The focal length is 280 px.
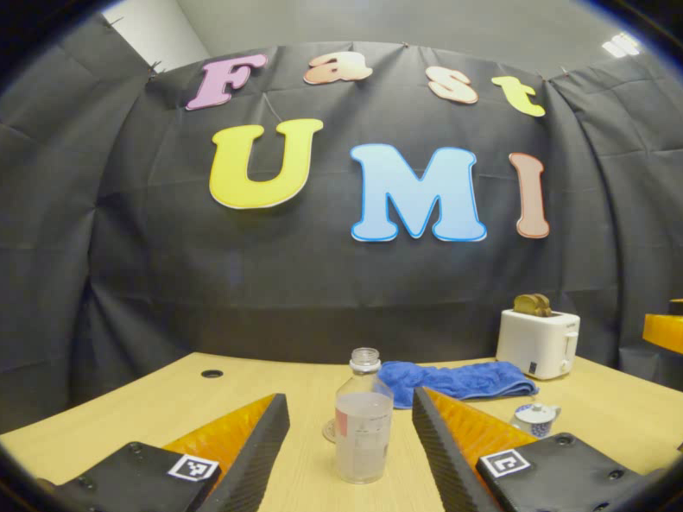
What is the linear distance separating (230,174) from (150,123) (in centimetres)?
52.3

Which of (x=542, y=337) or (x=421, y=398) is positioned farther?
(x=542, y=337)

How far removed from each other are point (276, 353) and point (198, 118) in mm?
916

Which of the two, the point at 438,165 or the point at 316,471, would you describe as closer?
the point at 316,471

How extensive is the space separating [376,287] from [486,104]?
0.859m

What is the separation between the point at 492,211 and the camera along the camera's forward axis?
2.397 ft

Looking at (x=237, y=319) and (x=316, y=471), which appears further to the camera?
(x=237, y=319)

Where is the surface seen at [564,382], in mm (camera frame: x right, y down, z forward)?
(536, 330, 425)

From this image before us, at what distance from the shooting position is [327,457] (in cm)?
29.1

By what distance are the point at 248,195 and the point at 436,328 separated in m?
0.676

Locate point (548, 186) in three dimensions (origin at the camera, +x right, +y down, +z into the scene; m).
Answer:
(0.726, -0.293, 0.741)

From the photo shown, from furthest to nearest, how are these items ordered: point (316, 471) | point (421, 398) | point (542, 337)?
point (542, 337), point (316, 471), point (421, 398)

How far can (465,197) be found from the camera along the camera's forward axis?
0.728m

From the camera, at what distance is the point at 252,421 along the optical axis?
100mm

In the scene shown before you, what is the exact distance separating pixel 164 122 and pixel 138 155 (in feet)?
0.565

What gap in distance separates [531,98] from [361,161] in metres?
0.897

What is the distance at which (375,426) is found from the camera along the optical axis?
22.6 cm

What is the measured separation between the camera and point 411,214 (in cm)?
72.7

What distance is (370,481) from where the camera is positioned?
0.220 metres

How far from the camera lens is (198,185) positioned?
0.727 metres

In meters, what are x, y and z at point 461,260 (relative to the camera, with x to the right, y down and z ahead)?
(0.335, 0.010, 0.720)

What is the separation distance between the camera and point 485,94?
2.507 ft

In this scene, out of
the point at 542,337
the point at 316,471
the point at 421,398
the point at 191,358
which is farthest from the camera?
the point at 191,358
